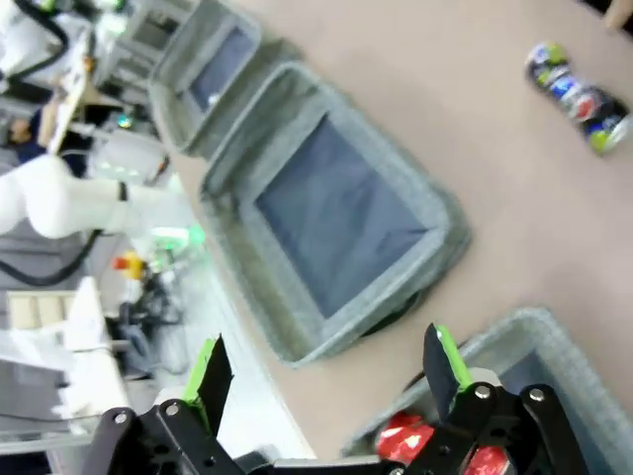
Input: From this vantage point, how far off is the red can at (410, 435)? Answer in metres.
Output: 0.282 m
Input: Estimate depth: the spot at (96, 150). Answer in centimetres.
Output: 214.2 cm
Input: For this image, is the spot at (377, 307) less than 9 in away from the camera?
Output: nope
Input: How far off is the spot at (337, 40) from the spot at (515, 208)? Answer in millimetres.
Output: 336 mm
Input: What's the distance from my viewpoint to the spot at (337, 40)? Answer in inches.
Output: 18.0 in
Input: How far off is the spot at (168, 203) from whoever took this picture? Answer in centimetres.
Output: 79.4 cm
